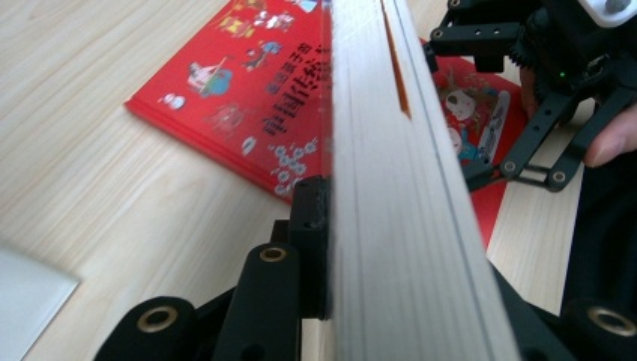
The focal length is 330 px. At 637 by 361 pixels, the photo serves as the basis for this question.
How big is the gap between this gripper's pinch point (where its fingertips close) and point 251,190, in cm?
10.8

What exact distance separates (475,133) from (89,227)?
0.840 ft

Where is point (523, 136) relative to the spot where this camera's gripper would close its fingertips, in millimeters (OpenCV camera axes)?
(98, -31, 57)

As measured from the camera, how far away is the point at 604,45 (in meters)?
0.15

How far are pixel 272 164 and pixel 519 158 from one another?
138 millimetres

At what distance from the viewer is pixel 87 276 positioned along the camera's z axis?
17.8 centimetres

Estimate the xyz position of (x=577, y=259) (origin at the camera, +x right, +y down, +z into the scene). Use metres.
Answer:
(0.227, 0.069, 0.284)

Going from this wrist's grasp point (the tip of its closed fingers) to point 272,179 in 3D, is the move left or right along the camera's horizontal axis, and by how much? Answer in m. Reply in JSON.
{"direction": "left", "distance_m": 0.038}

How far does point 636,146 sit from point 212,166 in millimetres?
227

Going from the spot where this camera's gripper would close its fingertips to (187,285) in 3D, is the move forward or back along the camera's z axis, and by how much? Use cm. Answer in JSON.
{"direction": "forward", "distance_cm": 6.8}

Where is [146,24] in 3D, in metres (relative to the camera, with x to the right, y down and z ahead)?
(-0.134, -0.121, 0.252)

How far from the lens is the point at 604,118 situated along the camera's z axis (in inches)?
6.00

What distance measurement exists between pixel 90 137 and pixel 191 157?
0.07m

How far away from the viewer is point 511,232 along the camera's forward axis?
0.709ft

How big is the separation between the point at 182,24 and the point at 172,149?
11.2 centimetres

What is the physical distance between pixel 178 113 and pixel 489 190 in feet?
0.69

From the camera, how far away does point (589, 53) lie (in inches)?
5.99

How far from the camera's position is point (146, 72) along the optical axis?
0.768ft

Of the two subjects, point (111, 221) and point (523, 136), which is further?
point (111, 221)

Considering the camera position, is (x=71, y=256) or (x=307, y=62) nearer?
(x=71, y=256)

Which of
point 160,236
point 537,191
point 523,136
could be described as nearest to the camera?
point 523,136

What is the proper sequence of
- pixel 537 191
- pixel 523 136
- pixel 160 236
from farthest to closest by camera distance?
pixel 537 191 → pixel 160 236 → pixel 523 136

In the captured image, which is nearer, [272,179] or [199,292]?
[199,292]

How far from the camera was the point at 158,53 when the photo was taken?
0.24 metres

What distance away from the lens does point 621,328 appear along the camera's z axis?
6.2cm

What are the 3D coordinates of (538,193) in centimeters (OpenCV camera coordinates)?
(15.7, 0.9, 23.0)

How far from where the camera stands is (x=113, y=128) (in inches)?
8.44
